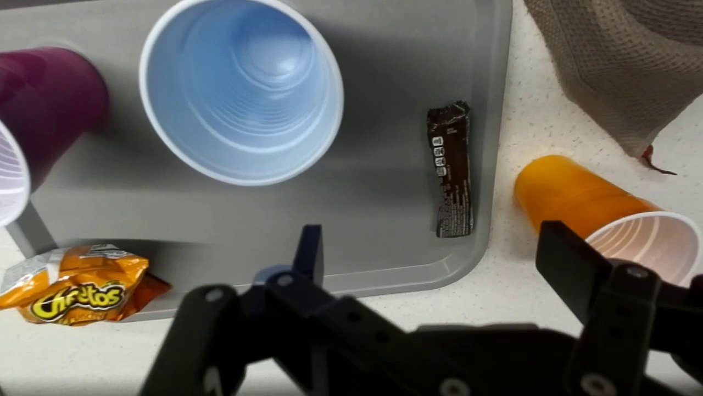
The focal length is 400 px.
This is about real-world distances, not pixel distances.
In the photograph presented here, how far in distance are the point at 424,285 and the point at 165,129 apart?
11.78 inches

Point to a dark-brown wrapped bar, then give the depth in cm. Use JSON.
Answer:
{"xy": [453, 171], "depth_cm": 32.8}

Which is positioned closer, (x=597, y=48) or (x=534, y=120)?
(x=597, y=48)

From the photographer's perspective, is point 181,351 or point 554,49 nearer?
point 181,351

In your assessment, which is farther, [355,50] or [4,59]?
[355,50]

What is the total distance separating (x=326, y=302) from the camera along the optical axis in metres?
0.102

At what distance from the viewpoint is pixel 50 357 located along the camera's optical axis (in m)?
0.448

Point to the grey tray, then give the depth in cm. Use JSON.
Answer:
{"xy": [219, 220], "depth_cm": 36.7}

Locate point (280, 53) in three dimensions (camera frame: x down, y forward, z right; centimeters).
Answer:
(-10.4, 28.9, -5.3)

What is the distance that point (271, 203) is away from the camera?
36.0 cm

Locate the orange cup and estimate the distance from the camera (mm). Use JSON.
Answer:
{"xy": [576, 192], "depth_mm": 298}

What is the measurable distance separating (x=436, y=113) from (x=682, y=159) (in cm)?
22.8

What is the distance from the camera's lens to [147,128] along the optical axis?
1.047 feet

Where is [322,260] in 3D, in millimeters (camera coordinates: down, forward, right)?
(23, 151, -12)

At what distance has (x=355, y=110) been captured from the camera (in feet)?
1.044

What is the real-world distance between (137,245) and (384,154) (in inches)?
9.63

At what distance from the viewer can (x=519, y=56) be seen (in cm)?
30.1

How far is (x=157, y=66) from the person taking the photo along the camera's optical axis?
7.16 inches

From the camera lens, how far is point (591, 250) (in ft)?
0.435

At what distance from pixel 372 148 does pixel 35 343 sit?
423 mm
